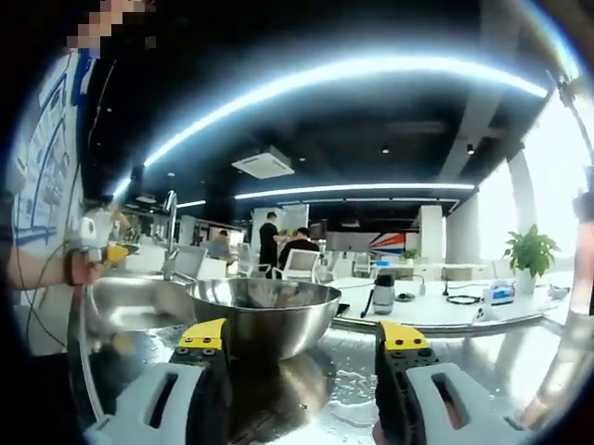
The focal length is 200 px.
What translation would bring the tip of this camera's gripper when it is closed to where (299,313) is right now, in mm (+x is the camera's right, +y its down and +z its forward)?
(-18, 20, 34)

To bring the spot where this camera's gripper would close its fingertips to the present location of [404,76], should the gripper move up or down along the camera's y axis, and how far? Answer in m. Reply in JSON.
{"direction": "up", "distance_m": 1.762}

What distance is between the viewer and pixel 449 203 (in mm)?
4616

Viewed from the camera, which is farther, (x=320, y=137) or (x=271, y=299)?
(x=320, y=137)

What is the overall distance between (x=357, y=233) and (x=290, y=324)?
5657 mm

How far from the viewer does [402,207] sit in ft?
17.351

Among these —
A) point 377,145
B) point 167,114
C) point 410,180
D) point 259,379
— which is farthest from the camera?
point 410,180

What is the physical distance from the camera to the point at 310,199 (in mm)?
5247

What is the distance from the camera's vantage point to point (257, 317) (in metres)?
0.150

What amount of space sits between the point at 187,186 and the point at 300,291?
546.3 cm

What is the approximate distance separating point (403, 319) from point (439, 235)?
208.29 inches

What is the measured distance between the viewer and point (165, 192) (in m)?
4.801

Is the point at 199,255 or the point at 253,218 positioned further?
the point at 253,218

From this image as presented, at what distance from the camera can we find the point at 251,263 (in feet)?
10.574

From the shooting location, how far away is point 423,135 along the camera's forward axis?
2.456m

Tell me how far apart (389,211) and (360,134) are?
3.363 meters

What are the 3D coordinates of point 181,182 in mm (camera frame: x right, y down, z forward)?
(-3267, -1197, 4265)

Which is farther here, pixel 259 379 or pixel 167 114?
pixel 167 114

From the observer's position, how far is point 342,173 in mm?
3991

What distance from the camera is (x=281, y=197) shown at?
5.115 metres

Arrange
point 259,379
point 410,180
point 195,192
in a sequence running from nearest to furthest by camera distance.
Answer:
point 259,379
point 410,180
point 195,192

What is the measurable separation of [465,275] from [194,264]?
4.126 m

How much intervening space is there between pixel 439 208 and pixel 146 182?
8357mm

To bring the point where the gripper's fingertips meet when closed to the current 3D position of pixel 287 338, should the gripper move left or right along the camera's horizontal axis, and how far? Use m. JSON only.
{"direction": "left", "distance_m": 0.030}

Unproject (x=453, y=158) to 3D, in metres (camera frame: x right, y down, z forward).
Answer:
(2.729, -1.309, 2.750)

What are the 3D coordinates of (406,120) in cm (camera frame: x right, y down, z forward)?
(141.3, -153.2, 221.8)

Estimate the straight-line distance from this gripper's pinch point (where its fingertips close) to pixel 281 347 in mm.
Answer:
75
